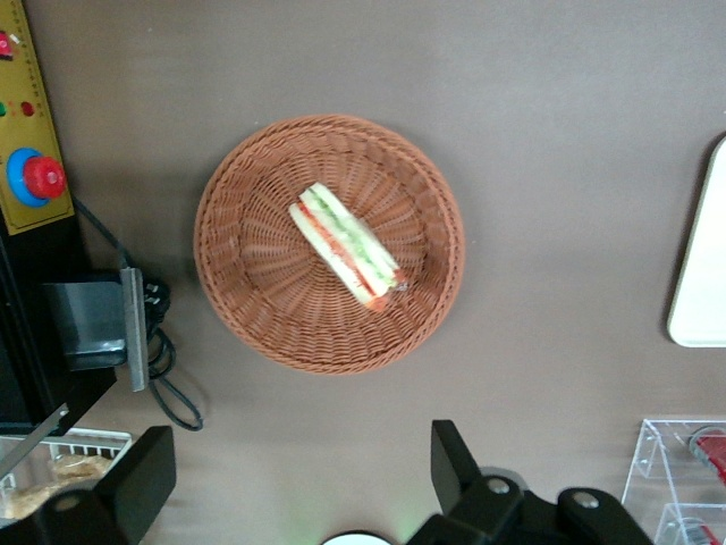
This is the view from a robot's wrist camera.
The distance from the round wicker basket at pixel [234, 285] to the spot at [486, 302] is 30.9 cm.
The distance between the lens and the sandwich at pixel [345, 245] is 43.8 cm.
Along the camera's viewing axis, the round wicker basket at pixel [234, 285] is 52.0 cm out.
